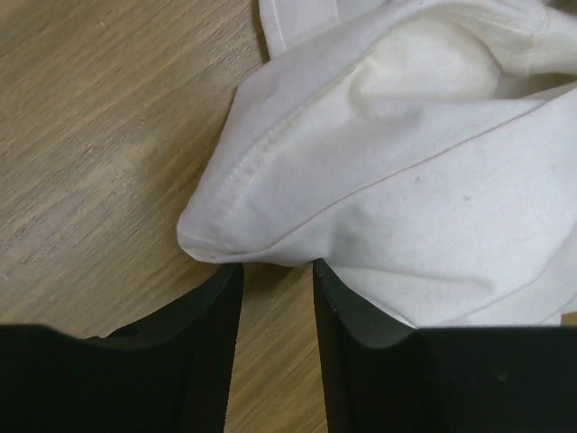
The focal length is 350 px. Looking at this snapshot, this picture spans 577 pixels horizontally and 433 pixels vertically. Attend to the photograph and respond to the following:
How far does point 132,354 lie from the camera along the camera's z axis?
49mm

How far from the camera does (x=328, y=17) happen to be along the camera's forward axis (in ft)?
0.394

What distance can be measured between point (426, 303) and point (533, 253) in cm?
4.4

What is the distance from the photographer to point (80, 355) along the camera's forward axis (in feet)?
0.138

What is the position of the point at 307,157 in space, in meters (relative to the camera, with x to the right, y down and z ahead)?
(0.006, -0.022, 0.120)

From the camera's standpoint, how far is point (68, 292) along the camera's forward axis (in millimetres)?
140

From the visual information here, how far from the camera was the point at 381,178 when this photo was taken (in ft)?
0.389

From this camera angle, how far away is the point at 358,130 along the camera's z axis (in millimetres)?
122

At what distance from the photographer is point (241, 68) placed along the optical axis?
0.136 metres

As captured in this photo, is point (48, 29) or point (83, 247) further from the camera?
point (83, 247)

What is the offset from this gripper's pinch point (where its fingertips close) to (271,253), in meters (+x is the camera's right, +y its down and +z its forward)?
(0.000, -0.007, -0.023)

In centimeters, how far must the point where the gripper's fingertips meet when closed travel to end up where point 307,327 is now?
4.5

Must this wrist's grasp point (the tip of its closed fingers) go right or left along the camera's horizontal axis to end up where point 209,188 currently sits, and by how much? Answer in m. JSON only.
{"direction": "left", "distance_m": 0.021}

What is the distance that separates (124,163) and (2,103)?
42 mm

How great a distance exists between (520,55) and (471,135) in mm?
43

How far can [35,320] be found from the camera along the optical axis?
13.9 centimetres

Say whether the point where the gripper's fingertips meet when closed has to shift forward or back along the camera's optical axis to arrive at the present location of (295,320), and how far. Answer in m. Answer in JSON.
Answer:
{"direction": "forward", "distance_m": 0.022}

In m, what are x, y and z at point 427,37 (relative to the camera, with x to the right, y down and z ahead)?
(0.049, -0.066, 0.126)

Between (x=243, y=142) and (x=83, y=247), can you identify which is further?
(x=83, y=247)

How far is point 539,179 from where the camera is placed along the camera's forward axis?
12.7 cm

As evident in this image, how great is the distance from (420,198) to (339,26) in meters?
0.065

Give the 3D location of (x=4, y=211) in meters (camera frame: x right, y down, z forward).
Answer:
(-0.104, -0.003, 0.127)

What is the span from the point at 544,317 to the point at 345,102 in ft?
0.448
